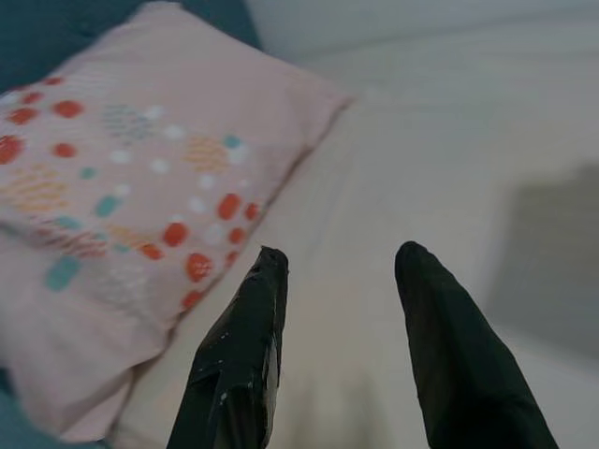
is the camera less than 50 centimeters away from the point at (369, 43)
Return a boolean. false
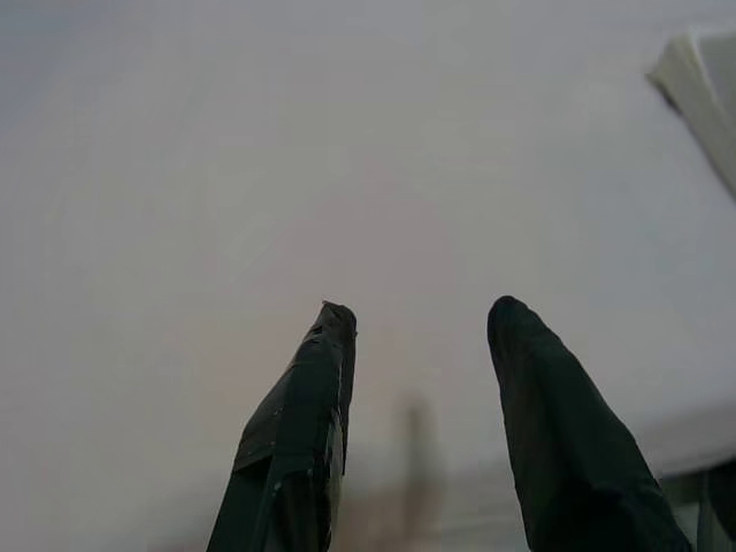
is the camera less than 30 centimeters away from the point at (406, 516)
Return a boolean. true
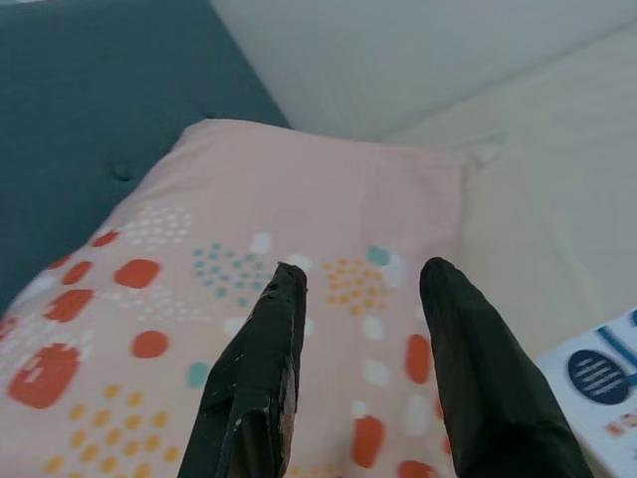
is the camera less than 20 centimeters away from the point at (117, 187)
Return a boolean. false
